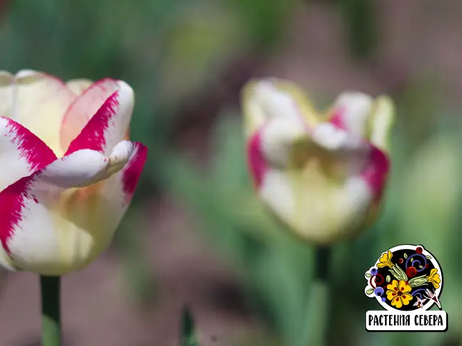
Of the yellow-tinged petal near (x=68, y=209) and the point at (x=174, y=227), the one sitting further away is the point at (x=174, y=227).
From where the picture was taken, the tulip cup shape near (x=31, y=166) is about 341mm away.
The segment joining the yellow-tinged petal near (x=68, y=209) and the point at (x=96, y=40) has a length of 526mm.
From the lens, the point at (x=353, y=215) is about 395mm away.
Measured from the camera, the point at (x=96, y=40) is 865mm away.
